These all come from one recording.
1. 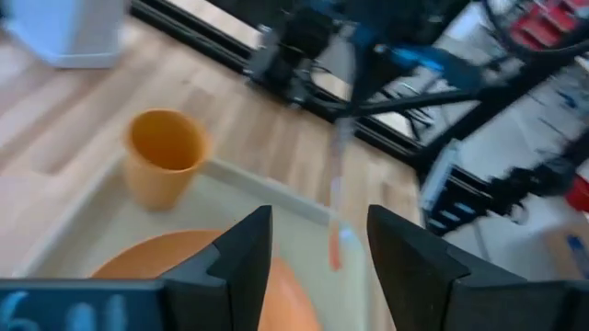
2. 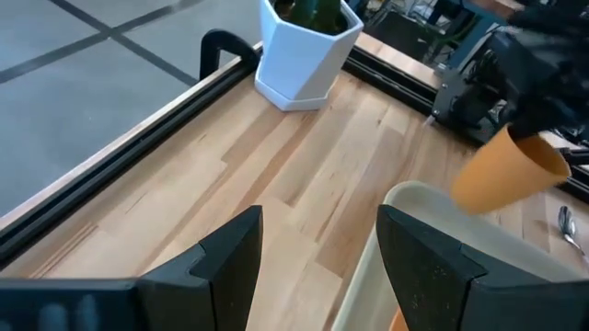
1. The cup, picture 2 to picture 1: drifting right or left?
Left.
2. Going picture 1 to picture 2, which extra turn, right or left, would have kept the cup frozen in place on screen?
Right.
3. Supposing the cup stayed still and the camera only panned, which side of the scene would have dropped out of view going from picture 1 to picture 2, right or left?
Right.
